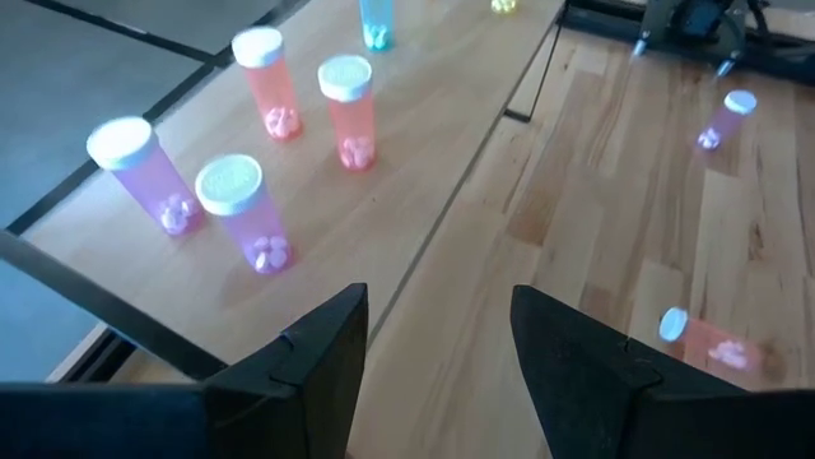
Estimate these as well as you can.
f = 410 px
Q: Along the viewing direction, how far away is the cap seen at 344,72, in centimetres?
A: About 20.2 centimetres
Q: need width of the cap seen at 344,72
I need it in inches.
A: About 1.0 inches
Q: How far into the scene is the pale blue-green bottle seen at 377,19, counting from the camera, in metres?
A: About 0.298 metres
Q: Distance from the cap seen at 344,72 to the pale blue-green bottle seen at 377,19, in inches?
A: About 4.9 inches
